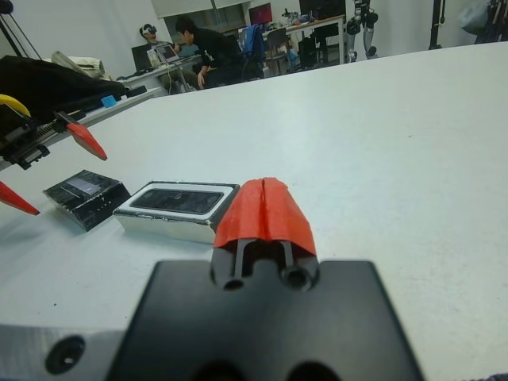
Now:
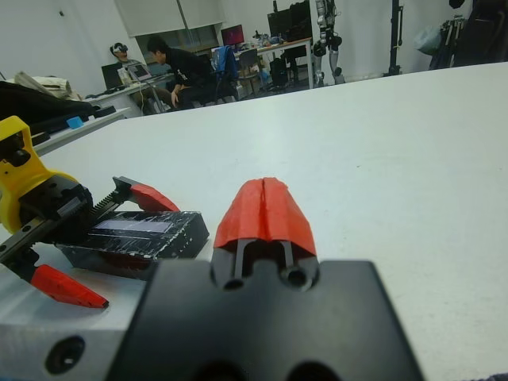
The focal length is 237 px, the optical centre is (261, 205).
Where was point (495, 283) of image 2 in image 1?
out of view
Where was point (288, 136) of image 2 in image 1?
[327, 112]
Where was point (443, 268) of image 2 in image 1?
out of view
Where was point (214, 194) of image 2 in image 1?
[251, 168]
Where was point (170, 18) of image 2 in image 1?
out of view
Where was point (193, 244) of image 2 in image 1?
hidden
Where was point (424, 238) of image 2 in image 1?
out of view
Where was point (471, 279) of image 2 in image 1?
out of view
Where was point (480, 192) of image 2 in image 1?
out of view
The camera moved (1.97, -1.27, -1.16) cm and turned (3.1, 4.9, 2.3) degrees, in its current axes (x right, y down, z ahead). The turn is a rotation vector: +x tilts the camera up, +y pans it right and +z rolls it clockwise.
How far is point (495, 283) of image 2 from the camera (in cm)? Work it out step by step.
Same point in image 1: out of view, so can't triangulate
Depth ≈ 12.3 cm
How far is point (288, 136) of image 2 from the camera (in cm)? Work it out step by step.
Same point in image 1: (327, 112)
Lens distortion: small
Corrected for the turn = (327, 112) rotated by (-3.1, -4.9, -2.3) degrees = (301, 126)
Parallax in x = 301 - 288 = 13 px
Pixels from centre = 301 - 261 = 40 px
Depth = (focal length · move right - pixels from centre · move ahead) / parallax = (237 · 1.97 - 40 · (-1.16)) / 13 = (466.89 - (-46.4)) / 13 = 513.29 / 13 = 39.5 cm
